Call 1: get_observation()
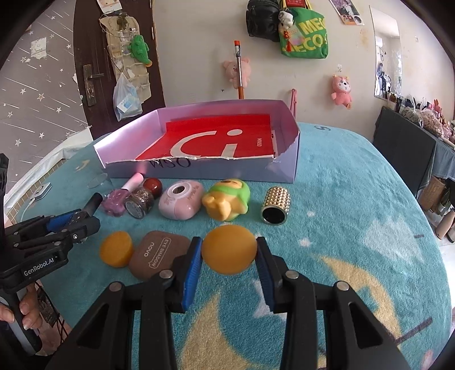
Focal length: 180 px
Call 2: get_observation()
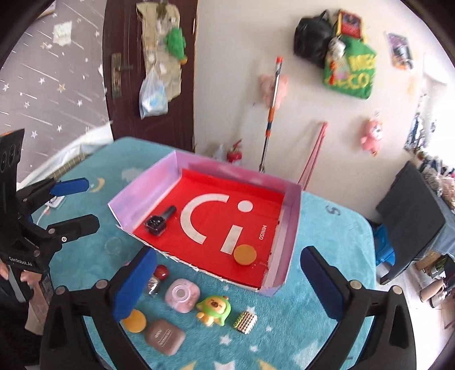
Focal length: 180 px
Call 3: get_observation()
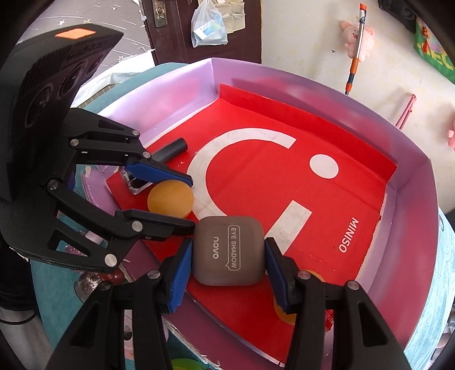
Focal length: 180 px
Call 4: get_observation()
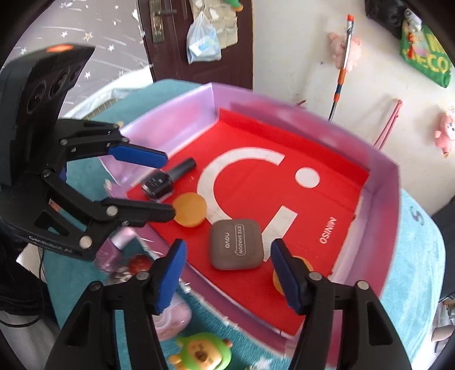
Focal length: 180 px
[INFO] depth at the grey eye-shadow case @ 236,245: 0.15 m.
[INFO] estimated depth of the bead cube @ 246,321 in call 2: 0.19 m.
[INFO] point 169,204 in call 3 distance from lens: 0.13 m.
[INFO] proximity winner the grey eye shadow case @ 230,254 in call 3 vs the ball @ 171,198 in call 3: The grey eye shadow case.
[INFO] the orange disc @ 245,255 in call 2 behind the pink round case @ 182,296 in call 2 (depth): 0.06 m.
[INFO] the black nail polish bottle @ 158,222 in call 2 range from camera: 0.30 m.
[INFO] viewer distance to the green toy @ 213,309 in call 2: 0.19 m.
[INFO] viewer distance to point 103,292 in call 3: 0.06 m.
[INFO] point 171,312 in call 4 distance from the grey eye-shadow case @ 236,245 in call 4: 0.08 m.
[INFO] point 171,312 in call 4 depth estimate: 0.11 m.
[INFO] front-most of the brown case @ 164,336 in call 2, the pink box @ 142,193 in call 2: The brown case.
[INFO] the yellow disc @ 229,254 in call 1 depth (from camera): 0.11 m.
